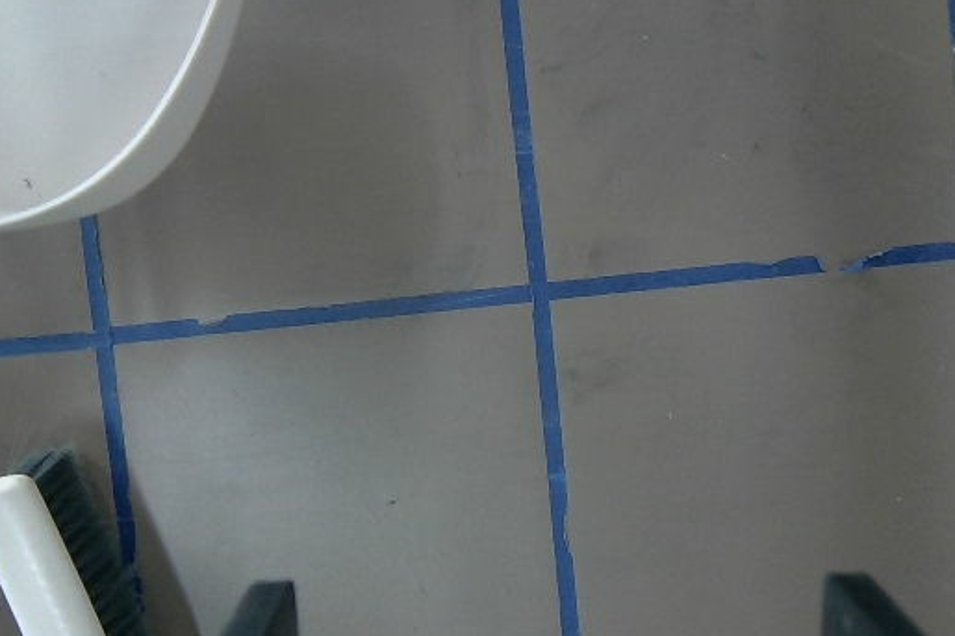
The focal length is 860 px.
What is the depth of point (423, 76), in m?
0.462
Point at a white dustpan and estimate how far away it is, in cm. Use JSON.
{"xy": [65, 12], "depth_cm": 45.9}
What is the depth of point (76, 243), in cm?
47.2
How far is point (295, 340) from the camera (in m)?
0.474
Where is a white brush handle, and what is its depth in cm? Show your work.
Position in the image: (19, 536)
Endpoints: (15, 615), (83, 585)
Apparent span = √((83 − 15)² + (615 − 585)²) = 74 px
Physical span ≈ 3.6 cm
Distance = focal length × physical span / apparent span = 860 × 3.6 / 74 = 41.8 cm
